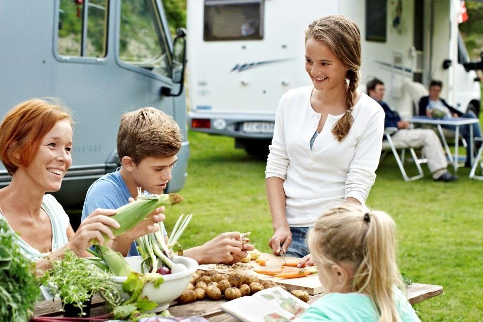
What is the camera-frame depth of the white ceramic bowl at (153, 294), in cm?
207.2
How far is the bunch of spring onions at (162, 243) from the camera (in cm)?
226.2
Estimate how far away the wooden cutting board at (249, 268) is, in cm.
247.5
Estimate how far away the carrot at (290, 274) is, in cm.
251.4
